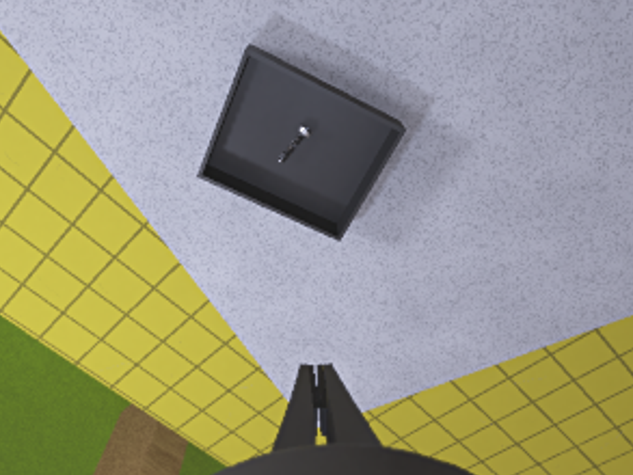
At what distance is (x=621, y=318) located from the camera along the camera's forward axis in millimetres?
472

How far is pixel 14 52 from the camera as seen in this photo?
14.27 inches

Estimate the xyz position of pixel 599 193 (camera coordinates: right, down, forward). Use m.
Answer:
(0.227, -0.033, 0.418)

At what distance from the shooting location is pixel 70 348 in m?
0.483

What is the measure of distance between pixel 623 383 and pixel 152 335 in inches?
19.13

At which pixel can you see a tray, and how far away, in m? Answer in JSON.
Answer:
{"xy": [316, 163], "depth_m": 0.399}

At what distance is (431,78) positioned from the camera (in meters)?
0.377

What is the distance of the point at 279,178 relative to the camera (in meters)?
0.404

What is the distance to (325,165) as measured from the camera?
0.400 meters

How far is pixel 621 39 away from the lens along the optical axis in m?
0.370

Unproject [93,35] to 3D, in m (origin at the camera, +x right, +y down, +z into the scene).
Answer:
(-0.164, -0.145, 0.358)

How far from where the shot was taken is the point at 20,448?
1.865 meters
